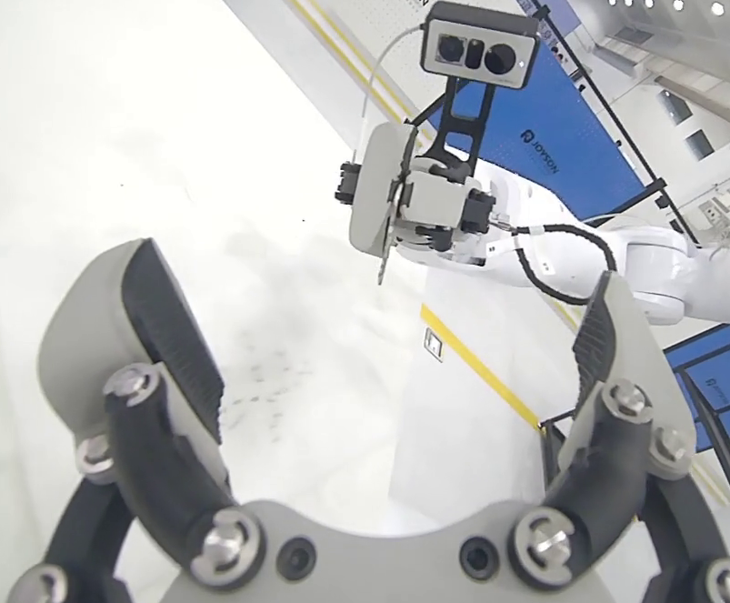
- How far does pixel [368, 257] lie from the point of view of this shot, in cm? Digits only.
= 56.9
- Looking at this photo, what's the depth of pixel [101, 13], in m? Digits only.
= 0.394
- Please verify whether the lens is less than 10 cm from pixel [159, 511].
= Yes
